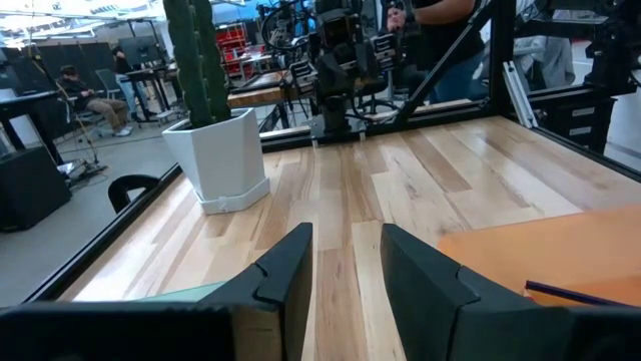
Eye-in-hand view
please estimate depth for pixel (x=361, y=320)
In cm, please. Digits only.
28.5
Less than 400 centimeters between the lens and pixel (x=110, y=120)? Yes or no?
No
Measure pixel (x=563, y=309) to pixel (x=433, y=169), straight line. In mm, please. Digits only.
519
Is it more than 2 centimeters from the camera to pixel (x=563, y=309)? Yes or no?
Yes
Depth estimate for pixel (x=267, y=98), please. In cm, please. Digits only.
180.0
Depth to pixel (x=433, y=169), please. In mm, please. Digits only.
531
